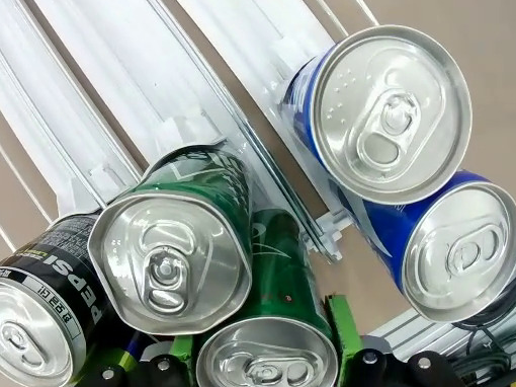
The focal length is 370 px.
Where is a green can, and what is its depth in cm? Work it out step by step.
Pixel: (171, 242)
Edge pixels: (90, 238), (249, 238)
Size in pixels = 249 - 90 = 159 px
Physical size ~ 5.0 cm
Distance from the camera = focal length * physical size / size in pixels = 370 * 5.0 / 159 = 11.6 cm
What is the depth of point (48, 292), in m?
0.122
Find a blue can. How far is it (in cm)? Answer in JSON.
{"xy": [447, 246], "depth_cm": 10.0}
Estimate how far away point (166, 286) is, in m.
0.112
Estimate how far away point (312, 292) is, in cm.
12.8
